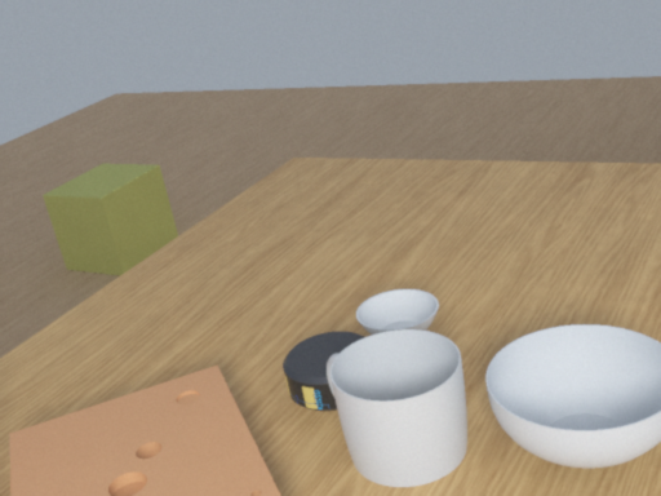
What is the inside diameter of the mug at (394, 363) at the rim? ~9.7 cm
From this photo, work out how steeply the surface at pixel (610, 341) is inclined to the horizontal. ~83°
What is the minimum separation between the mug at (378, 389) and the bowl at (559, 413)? ~1.7 cm
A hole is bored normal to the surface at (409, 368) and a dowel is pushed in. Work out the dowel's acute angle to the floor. ~2°
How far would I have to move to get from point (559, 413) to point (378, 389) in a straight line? ~14.6 cm
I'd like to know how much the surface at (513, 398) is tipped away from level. ~52°
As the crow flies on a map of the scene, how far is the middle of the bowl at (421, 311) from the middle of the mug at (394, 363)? ~17.5 cm
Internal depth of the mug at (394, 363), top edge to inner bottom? ~7.7 cm
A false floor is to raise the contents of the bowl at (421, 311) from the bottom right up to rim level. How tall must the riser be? ~2.6 cm
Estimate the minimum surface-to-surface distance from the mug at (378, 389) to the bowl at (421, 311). ~8.6 cm
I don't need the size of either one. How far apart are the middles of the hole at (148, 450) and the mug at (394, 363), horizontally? ~20.1 cm
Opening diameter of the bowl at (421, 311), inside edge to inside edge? ~7.6 cm
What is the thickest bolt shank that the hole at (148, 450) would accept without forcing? ~2.1 cm
